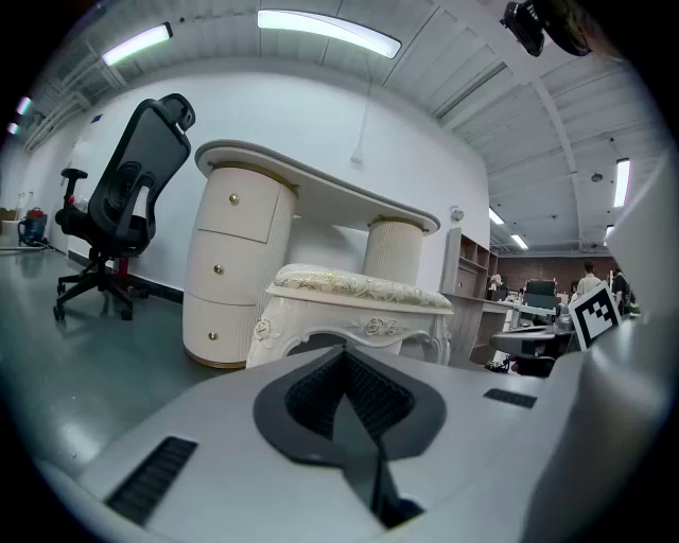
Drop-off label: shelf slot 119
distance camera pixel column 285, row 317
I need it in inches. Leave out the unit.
7.6

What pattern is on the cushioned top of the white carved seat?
It has a gold floral, leafy pattern on a pale background.

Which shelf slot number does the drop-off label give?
Slot 119

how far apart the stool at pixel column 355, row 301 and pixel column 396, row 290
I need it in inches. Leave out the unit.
2.9

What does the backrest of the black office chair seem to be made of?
Black mesh with a plastic frame.

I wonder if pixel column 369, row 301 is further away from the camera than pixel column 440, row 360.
No.

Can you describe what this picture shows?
A fisheye view of a large indoor room with a white vanity desk, a carved padded seat in front of it, a black office chair to the left, and people and desks in the background.

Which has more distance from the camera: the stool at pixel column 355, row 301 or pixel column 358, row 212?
pixel column 358, row 212

